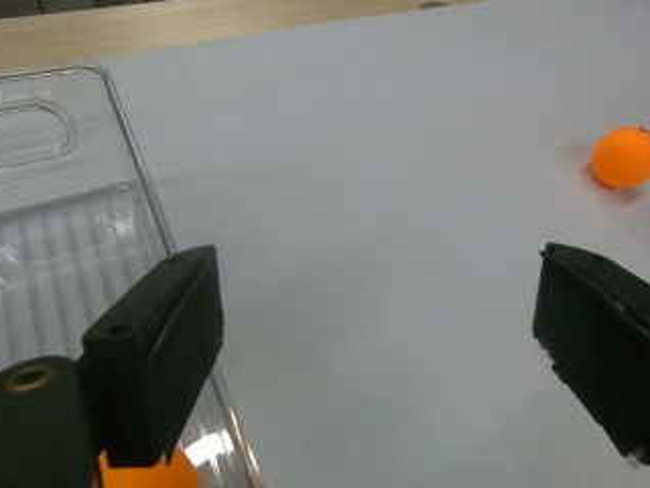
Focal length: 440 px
Input: Tell me the distance from the camera to point (x=405, y=82).
1: 16 cm 2: 33 cm
Output: 2
Input: Point (x=529, y=375) — depth?
1: 35 cm 2: 13 cm 3: 21 cm
Output: 3
Input: Report the depth value at point (x=518, y=458).
1: 11 cm 2: 19 cm 3: 6 cm
Output: 2
